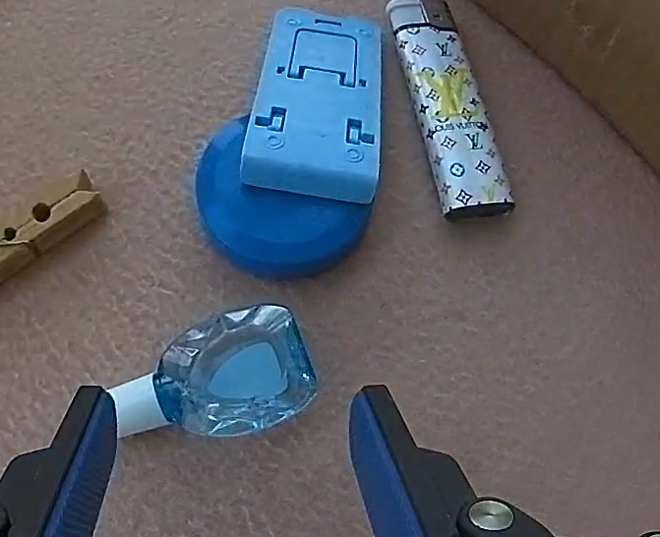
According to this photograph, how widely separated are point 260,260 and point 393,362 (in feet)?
0.148

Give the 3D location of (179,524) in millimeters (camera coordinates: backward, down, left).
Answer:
(-142, 66, 36)

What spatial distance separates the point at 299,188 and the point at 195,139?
0.043 m

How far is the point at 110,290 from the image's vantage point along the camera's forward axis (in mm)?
160

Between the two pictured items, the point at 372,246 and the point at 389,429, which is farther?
the point at 372,246

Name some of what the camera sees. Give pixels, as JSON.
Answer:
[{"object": "clear blue bottle", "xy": [237, 377]}]

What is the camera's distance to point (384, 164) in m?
0.181

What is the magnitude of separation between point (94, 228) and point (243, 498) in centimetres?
8.7

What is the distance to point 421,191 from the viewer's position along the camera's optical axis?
179 mm

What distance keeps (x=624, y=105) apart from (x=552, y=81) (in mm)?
30

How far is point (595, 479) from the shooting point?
0.511 feet

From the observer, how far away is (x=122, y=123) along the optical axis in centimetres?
17.8

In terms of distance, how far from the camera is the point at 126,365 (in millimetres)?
154

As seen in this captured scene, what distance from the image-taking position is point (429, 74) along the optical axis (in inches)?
7.17

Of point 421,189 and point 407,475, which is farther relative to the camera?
point 421,189

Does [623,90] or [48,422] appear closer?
[48,422]

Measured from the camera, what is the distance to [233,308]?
0.532ft

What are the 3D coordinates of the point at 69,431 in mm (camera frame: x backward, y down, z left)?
(-94, 28, 43)
